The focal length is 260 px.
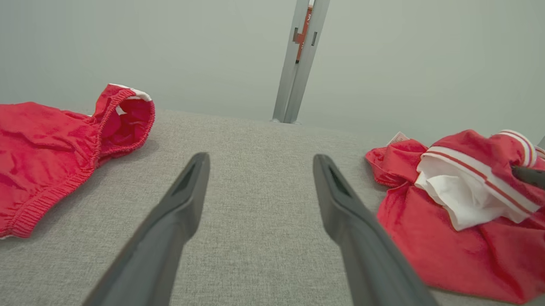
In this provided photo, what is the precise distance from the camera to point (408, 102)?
0.831m

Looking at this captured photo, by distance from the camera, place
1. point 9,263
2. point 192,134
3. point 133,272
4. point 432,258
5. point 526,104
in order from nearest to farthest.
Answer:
point 133,272
point 9,263
point 432,258
point 192,134
point 526,104

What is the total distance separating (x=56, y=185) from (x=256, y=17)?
586 mm

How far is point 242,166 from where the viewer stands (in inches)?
12.81

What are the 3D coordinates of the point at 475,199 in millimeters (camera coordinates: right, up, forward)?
(210, -48, 280)

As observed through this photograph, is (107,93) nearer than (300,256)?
No

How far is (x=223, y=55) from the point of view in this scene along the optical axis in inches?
26.79

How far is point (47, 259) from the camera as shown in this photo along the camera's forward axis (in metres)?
0.183

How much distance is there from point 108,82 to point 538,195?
0.843 meters

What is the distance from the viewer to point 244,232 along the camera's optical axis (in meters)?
0.242

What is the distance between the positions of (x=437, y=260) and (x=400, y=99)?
27.00 inches

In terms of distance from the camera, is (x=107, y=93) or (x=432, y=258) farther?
(x=107, y=93)

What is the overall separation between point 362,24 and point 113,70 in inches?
26.30

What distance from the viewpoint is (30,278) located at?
16.9 cm

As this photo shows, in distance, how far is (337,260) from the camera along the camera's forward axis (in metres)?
0.238

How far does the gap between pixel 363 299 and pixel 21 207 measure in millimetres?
251

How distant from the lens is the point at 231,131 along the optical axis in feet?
1.325

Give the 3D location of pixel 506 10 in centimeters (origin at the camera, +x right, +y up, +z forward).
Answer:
(64.7, 39.5, 72.6)

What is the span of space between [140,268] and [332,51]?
2.468 feet

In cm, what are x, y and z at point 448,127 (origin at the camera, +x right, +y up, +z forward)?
(58.6, 8.5, 90.1)

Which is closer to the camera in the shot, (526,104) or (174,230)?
(174,230)

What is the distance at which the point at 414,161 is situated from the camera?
1.149 ft

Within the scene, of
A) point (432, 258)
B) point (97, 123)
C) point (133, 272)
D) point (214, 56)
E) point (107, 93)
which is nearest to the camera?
point (133, 272)
